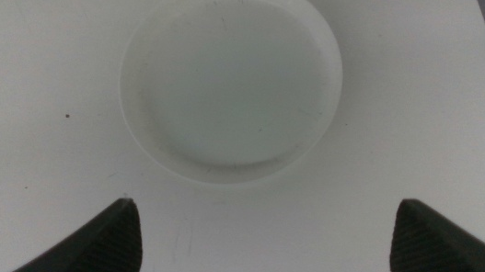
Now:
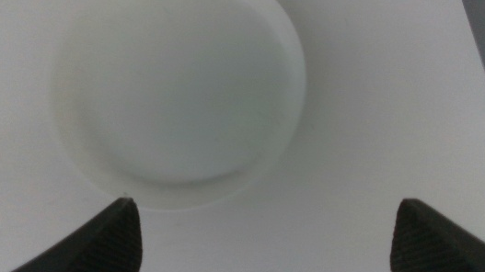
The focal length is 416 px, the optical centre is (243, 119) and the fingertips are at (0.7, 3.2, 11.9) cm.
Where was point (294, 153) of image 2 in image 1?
[328, 147]
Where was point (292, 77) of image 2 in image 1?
[330, 79]
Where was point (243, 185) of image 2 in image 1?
[280, 171]
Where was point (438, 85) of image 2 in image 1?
[463, 91]
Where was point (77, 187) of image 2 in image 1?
[136, 162]
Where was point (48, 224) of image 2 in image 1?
[107, 193]
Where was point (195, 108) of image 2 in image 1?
[242, 102]
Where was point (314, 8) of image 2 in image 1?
[353, 22]
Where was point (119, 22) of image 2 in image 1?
[181, 26]
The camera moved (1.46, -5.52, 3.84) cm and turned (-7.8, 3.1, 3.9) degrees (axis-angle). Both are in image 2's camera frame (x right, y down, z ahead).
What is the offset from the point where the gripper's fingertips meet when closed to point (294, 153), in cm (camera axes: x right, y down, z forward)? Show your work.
Same point in image 1: (328, 147)
Lens distortion: small
With the camera's turn undone = (328, 147) rotated by (7.8, -3.1, -3.9) degrees = (305, 85)
Disparity in y = 85 - 153 = -68 px
Pixels from centre = 85 - 119 = -34 px
Depth = (focal length × move down - pixels from centre × move ahead) / disparity = (416 × (-5.52) - (-34) × 3.84) / (-68) = (-2296.32 - (-130.56)) / (-68) = -2165.76 / (-68) = 31.8 cm
Right of the camera = (x - centre x) × depth / focal length = (294 - 243) × 31.8 / 416 = 3.9 cm
Down from the camera = (y - centre y) × depth / focal length = (153 - 119) × 31.8 / 416 = 2.6 cm
From the fingertips = (right, down, depth) - fingertips = (3.9, 2.6, 31.8) - (0.7, 3.2, 11.9) = (3.2, -0.6, 19.9) cm
Is that point where the fingertips would close? no
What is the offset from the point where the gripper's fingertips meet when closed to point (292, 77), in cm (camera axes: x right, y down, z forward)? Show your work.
Same point in image 1: (330, 79)
Lens distortion: small
With the camera's turn undone = (330, 79) rotated by (7.8, -3.1, -3.9) degrees = (304, 16)
Disparity in y = 16 - 77 = -61 px
Pixels from centre = 16 - 119 = -103 px
Depth = (focal length × move down - pixels from centre × move ahead) / disparity = (416 × (-5.52) - (-103) × 3.84) / (-61) = (-2296.32 - (-395.52)) / (-61) = -1900.8 / (-61) = 31.2 cm
Right of the camera = (x - centre x) × depth / focal length = (292 - 243) × 31.2 / 416 = 3.7 cm
Down from the camera = (y - centre y) × depth / focal length = (77 - 119) × 31.2 / 416 = -3.1 cm
From the fingertips = (right, down, depth) - fingertips = (3.7, -3.1, 31.2) - (0.7, 3.2, 11.9) = (3.0, -6.3, 19.3) cm
Is that point where the fingertips would close? no
